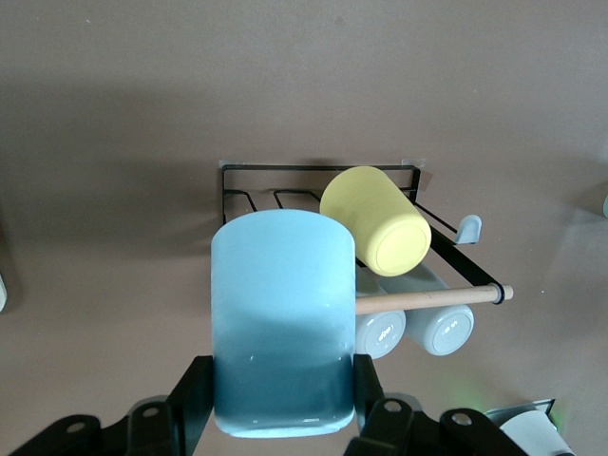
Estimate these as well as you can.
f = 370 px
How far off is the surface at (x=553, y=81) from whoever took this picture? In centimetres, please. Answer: Approximately 44.6 centimetres.
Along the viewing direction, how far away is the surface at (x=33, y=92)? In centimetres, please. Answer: Estimated at 32.0 centimetres.
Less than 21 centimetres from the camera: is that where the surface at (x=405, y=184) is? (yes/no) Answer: no
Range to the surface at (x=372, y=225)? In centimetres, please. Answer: Around 27.8 centimetres.
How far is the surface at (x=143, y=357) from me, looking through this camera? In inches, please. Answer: It's 18.3 inches away.
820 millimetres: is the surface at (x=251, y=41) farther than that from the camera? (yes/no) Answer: no
